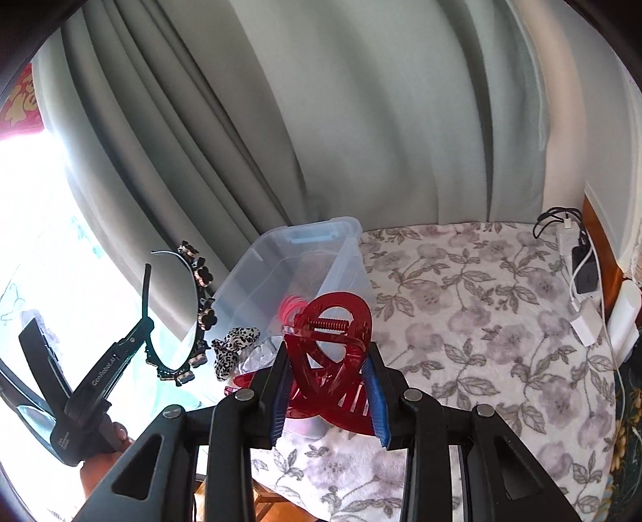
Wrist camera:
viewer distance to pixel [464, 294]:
36 centimetres
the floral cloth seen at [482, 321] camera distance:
31 centimetres
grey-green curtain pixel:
[361, 121]
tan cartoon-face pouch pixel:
no tan cartoon-face pouch visible
